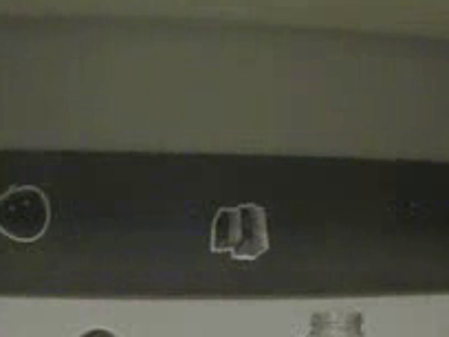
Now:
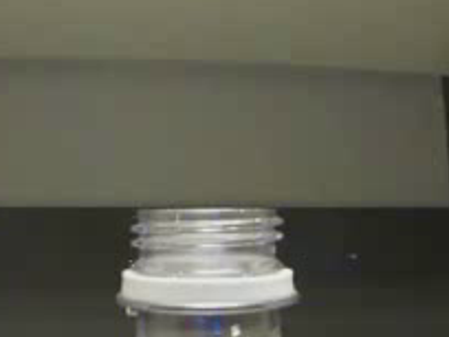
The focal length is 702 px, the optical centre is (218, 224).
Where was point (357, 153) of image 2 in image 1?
[417, 114]
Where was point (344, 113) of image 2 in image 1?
[406, 78]
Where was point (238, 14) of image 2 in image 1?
out of view
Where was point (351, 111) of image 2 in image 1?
[412, 76]
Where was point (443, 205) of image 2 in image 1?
out of view
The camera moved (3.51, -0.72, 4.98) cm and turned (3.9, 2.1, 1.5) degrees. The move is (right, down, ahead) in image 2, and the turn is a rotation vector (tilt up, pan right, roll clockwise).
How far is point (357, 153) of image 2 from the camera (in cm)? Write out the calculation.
In image 1: (417, 114)
Lens distortion: too large to triangulate
Depth by eye ≈ 49.9 cm
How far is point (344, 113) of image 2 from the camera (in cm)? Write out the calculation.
In image 1: (406, 78)
Lens distortion: too large to triangulate
Depth by eye ≈ 50.1 cm
